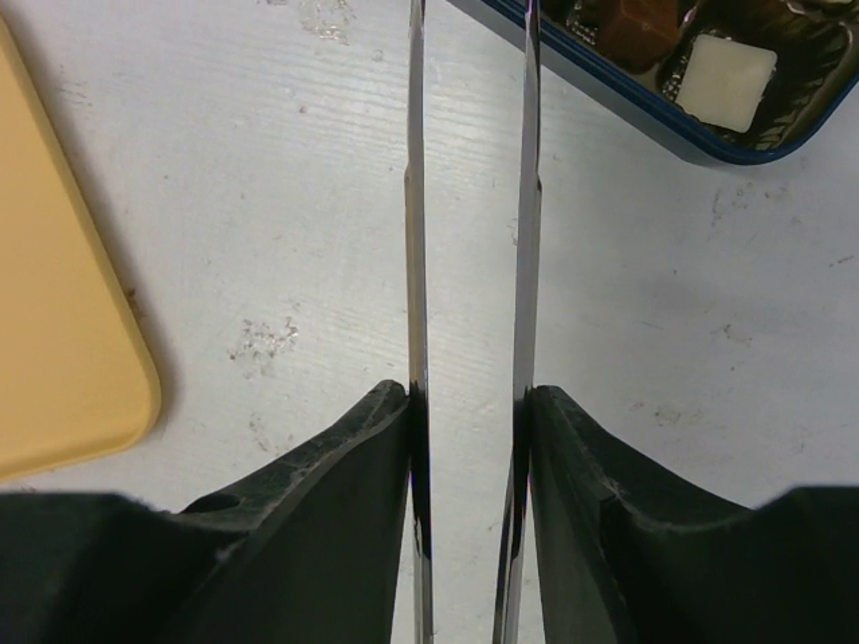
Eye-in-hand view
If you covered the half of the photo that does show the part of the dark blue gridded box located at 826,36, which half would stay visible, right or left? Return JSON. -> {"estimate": "left"}
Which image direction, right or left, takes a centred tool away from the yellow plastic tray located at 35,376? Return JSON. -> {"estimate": "right"}
